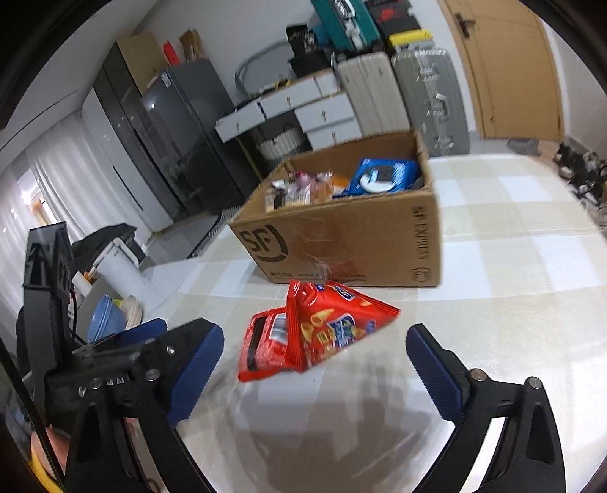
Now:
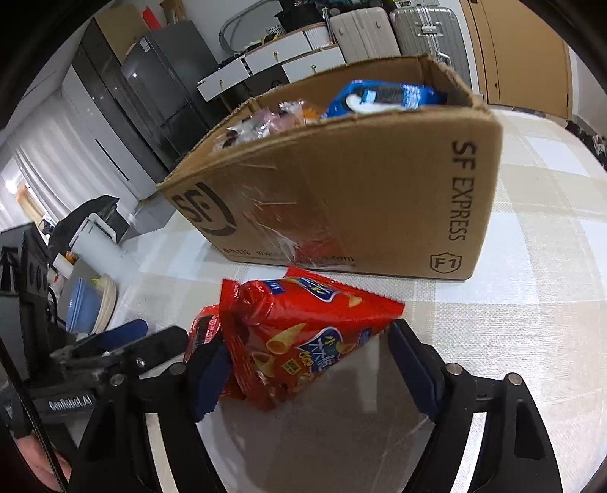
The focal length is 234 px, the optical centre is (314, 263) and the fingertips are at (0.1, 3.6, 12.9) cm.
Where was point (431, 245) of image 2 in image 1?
[410, 263]
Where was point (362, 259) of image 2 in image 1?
[370, 275]
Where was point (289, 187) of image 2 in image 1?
[328, 231]
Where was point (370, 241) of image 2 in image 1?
[374, 260]
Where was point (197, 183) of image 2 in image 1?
[266, 225]
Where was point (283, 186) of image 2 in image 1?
[325, 231]
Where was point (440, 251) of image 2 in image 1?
[416, 267]
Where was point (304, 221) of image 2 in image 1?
[335, 252]
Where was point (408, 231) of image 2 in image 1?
[394, 253]
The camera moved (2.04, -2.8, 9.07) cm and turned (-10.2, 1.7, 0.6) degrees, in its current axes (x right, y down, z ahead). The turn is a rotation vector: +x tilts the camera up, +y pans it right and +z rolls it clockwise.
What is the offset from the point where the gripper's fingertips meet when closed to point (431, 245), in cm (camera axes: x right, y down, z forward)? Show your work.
In image 1: (410, 263)
Lens distortion: small
Corrected for the turn = (410, 263) rotated by (10.2, -1.7, -0.6) degrees = (403, 220)
Parallax in x = 403 - 431 = -28 px
Pixels from centre = 403 - 314 = 89 px
Depth = (focal length * move right - pixels from centre * move ahead) / parallax = (234 * 2.04 - 89 * 9.07) / (-28) = (477.36 - 807.23) / (-28) = -329.87 / (-28) = 11.8 cm
Right of the camera: about 6.6 cm
Down from the camera: about -1.0 cm
Offset = (right, down, depth) - fingertips = (6.6, -1.0, 11.8) - (0.1, 3.6, 12.9) = (6.5, -4.6, -1.1) cm
Between the fingers? no
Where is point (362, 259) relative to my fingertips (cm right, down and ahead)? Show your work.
In image 1: (370, 275)
Lens distortion: small
Corrected for the turn = (370, 275) rotated by (10.2, -1.7, -0.6) degrees = (363, 233)
Parallax in y = 233 - 259 = -26 px
Pixels from centre = 233 - 263 = -30 px
Depth = (focal length * move down - pixels from centre * move ahead) / parallax = (234 * (-2.8) - (-30) * 9.07) / (-26) = (-655.2 - (-272.1)) / (-26) = -383.1 / (-26) = 14.7 cm
Right of the camera = (x - centre x) * depth / focal length = (362 - 314) * 14.7 / 234 = 3.0 cm
Down from the camera = (y - centre y) * depth / focal length = (259 - 263) * 14.7 / 234 = -0.3 cm
Offset = (right, down, depth) - fingertips = (3.0, -0.3, 14.7) - (0.1, 3.6, 12.9) = (2.9, -3.9, 1.8) cm
Between the fingers? no
